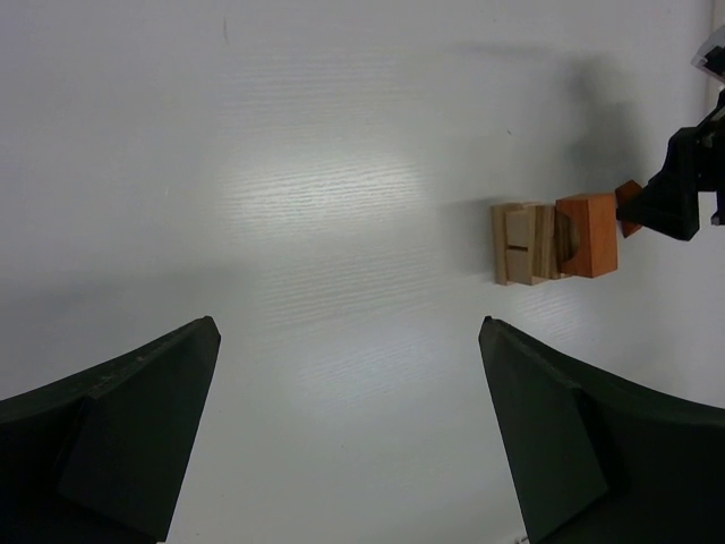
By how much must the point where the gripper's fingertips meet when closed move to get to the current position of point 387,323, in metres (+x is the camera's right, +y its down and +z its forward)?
(0.025, 0.025, 0.230)

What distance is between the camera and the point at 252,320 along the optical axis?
330 millimetres

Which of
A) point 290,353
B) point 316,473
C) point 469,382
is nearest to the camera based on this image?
point 290,353

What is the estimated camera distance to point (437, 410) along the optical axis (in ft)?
1.360

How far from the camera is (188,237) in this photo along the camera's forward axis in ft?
0.994

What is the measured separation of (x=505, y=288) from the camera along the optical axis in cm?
43.0

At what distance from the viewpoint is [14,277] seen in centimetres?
26.5

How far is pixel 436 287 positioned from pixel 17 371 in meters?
0.308

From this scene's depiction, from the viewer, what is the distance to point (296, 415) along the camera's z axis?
13.98 inches

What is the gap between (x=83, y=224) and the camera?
0.906 feet

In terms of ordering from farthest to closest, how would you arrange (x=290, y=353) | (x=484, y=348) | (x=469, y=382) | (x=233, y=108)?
(x=469, y=382) → (x=290, y=353) → (x=233, y=108) → (x=484, y=348)

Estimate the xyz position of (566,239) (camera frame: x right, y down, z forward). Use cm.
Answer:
(16.1, -2.6, 35.6)

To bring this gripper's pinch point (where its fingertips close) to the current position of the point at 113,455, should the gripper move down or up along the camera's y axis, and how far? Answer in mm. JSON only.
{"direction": "down", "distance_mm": 18}

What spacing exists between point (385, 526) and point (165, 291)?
29.1 cm

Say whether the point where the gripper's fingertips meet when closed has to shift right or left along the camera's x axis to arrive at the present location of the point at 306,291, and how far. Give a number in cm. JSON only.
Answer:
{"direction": "left", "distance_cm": 4.0}

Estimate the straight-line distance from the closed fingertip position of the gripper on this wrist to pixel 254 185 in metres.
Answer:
0.200

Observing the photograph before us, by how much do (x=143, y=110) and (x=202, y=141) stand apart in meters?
0.039

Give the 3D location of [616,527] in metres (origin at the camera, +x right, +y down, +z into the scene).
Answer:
(0.041, 0.042, 0.073)

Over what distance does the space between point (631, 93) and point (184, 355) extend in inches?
20.60

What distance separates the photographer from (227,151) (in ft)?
1.004

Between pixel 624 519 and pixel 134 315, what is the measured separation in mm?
299

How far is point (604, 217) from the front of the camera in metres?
0.327

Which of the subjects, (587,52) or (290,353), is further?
(587,52)

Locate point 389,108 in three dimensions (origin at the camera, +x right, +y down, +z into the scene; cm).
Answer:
(1.8, -13.1, 35.2)

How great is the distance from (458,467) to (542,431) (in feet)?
1.236

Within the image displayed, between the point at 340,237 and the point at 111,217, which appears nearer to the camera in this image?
the point at 111,217

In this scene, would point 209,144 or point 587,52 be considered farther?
point 587,52
